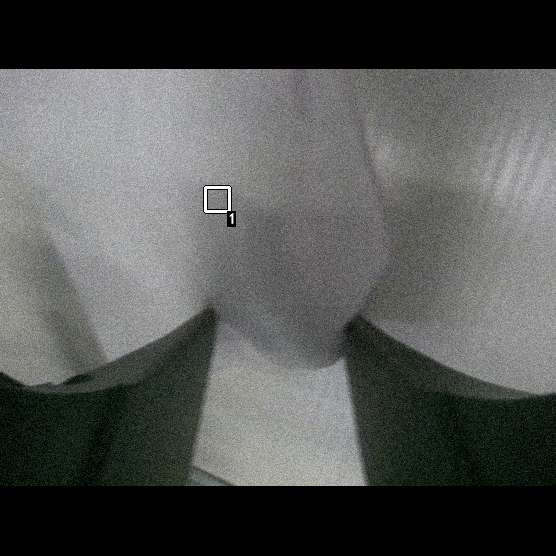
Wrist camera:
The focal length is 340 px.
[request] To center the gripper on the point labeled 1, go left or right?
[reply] left
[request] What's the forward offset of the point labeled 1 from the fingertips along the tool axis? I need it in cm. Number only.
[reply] 3.7
